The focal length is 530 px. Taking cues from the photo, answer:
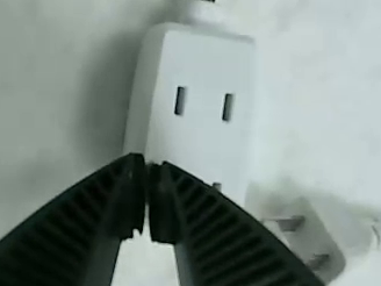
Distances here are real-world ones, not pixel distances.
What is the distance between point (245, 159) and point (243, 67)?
1.08 inches

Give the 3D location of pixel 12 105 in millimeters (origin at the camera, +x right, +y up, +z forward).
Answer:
(-51, 11, 148)

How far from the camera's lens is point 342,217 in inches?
7.23

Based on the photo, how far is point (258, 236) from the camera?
10.6cm

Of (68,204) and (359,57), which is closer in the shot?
(68,204)

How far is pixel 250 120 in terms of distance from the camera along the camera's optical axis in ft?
0.516

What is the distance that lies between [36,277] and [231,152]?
0.076 metres

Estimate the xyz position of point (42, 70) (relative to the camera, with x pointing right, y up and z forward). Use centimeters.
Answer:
(-4.3, 2.1, 14.8)

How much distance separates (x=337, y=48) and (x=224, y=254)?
0.337 feet

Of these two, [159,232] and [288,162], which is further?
[288,162]

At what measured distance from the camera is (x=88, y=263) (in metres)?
0.101

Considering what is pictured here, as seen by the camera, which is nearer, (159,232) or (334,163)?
(159,232)

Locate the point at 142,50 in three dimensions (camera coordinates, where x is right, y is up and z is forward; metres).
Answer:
(-0.014, 0.027, 0.151)

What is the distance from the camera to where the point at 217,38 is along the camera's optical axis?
0.488 ft

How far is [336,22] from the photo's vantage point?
17.6 cm

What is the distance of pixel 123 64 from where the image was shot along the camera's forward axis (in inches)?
6.16

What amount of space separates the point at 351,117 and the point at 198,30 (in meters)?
0.070

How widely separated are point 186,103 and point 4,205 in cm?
6.1

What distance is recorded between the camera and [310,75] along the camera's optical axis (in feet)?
0.584

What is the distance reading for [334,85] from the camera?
182mm
